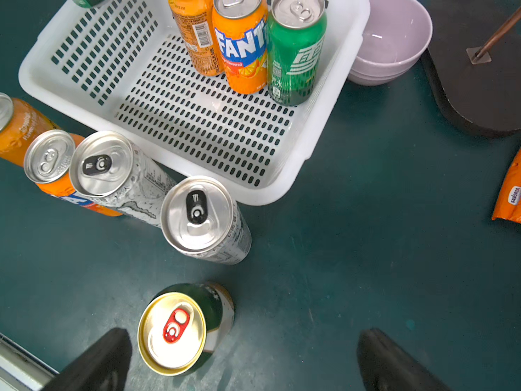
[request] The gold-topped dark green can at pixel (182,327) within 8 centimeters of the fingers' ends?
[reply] No.
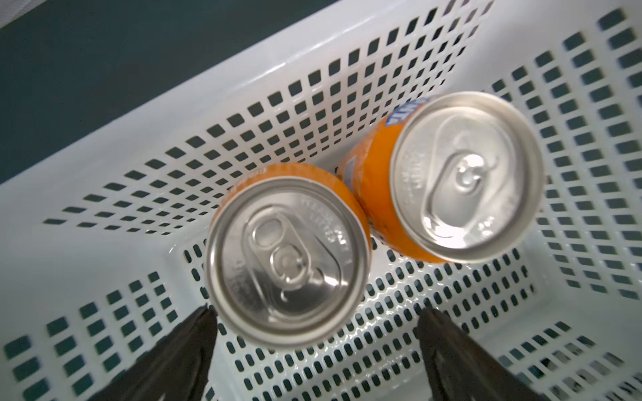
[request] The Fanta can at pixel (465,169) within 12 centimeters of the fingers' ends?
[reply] Yes.
